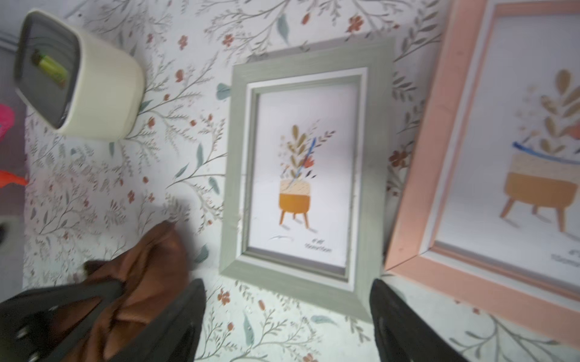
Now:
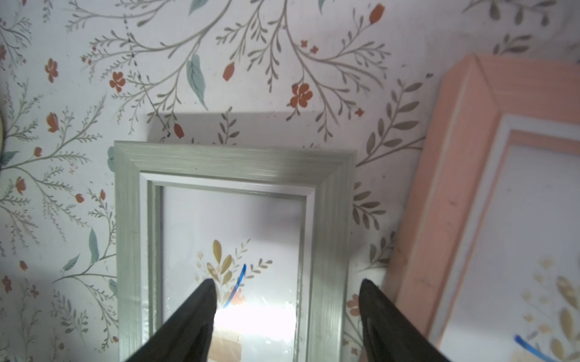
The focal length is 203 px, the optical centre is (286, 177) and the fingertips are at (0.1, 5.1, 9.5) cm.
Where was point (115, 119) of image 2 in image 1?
[224, 65]
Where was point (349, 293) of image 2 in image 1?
[391, 150]
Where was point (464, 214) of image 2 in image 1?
[468, 59]
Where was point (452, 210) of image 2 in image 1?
[459, 58]
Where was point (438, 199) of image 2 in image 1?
[450, 53]
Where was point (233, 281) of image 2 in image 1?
[306, 150]
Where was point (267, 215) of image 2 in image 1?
[332, 98]
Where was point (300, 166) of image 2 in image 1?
[357, 54]
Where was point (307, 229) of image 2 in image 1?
[361, 99]
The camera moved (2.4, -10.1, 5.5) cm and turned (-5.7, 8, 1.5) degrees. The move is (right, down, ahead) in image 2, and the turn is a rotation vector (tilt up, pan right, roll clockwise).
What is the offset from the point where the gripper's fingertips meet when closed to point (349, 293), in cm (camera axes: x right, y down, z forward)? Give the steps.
In image 1: (391, 150)
Lens distortion: small
Corrected for the turn = (391, 150) rotated by (5.7, -8, -1.5) degrees = (358, 129)
Shift in y = 129 - 293 = -164 px
Pixels from centre = 129 - 177 = -48 px
Depth = (focal length * move down - pixels from centre * move ahead) / shift = (203 * (-10.1) - (-48) * 5.5) / (-164) = (-2050.3 - (-264)) / (-164) = -1786.3 / (-164) = 10.9 cm
Right of the camera ~ 3.3 cm
Down from the camera ~ 5.8 cm
From the fingertips = (right, down, depth) - fingertips = (3.3, 5.8, 10.9) - (0.1, 5.1, 9.5) = (3.2, 0.7, 1.4) cm
Between the fingers? maybe
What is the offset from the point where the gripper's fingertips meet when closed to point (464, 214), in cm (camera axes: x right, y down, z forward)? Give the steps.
In image 1: (468, 59)
Lens distortion: small, but non-square pixels can throw off triangulation
Estimated depth ~ 8.6 cm
Right of the camera = (x - centre x) * depth / focal length = (464 - 286) * 8.6 / 203 = 7.5 cm
Down from the camera = (y - centre y) * depth / focal length = (214 - 177) * 8.6 / 203 = 1.6 cm
From the fingertips = (right, down, depth) - fingertips = (7.5, 1.6, 8.6) - (0.1, 5.1, 9.5) = (7.4, -3.5, -0.9) cm
Between the fingers? no
